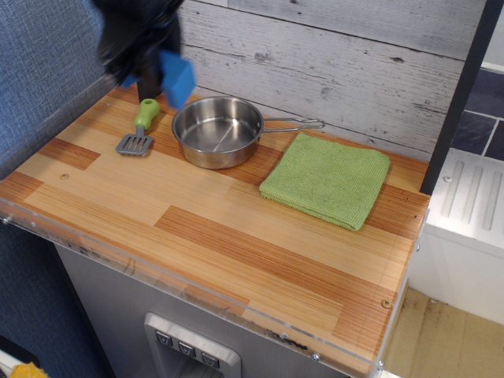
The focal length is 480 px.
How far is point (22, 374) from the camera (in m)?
0.249
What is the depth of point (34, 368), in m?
0.252
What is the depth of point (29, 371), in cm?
25.1
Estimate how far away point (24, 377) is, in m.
0.248
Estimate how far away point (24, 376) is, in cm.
24.9
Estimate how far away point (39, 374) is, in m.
0.249
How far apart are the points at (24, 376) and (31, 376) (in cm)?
0.4
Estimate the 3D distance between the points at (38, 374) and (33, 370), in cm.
0.4
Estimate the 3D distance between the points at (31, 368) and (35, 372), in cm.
0.3
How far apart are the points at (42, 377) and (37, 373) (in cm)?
0.4
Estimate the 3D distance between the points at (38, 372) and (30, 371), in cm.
0.4
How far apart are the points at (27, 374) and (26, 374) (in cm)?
0.1
